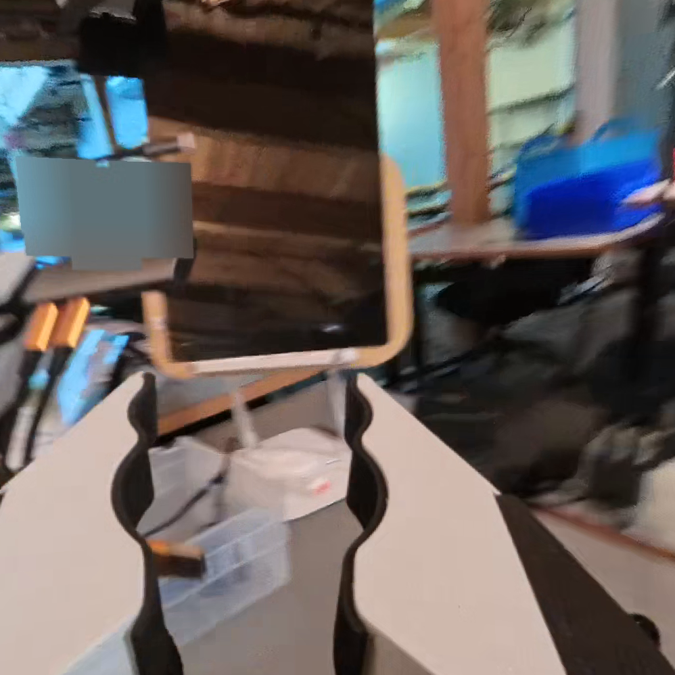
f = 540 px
Q1. What is the depth value of the loose orange plug at pixel 176,557? Give it in inches.
A1. 9.9 inches

Q2. Can you see whether the point at 673,529 or the point at 252,226 is farther from the camera?
A2. the point at 252,226

Q3. The point at 590,655 is how far from the camera? Give it in inches.
A3. 2.6 inches

